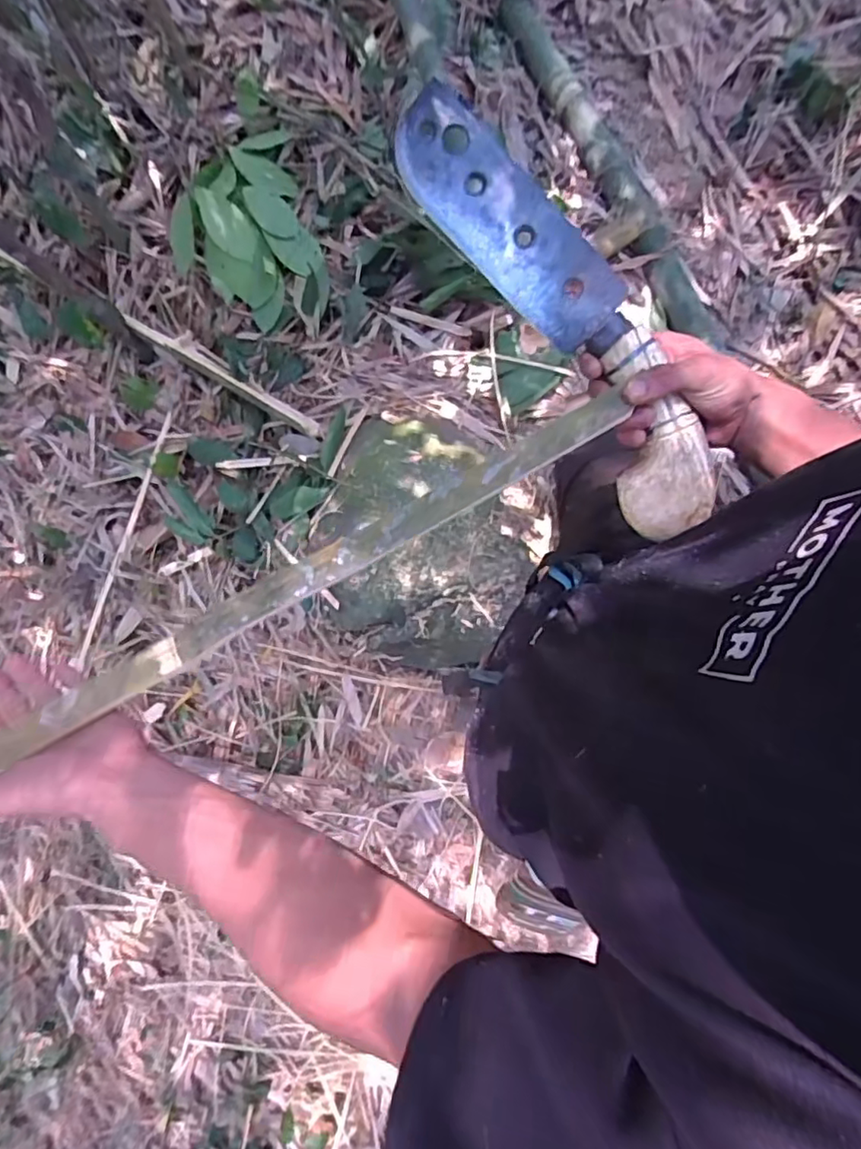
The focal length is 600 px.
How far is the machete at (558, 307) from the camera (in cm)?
45.0
